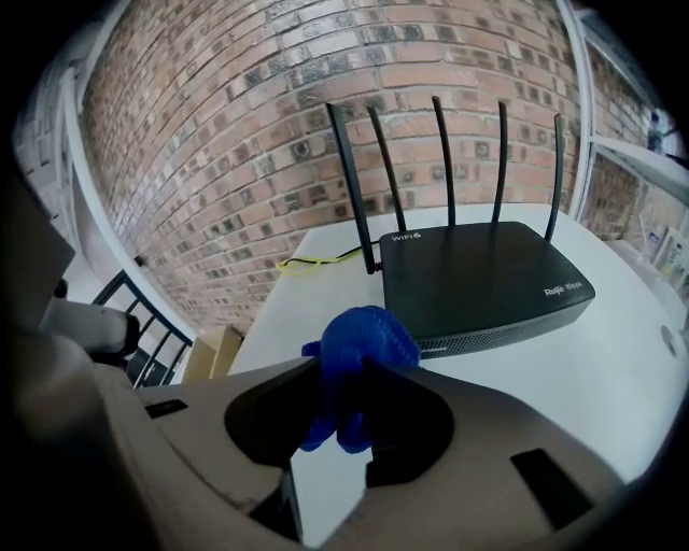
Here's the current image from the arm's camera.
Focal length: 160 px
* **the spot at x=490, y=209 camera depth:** 33.5 cm.
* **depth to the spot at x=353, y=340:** 9.9 cm.
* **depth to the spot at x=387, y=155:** 18.8 cm.
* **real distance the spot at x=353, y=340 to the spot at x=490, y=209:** 50.7 cm.
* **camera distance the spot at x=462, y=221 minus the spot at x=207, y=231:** -21.7 cm.
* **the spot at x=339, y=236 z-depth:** 38.8 cm.
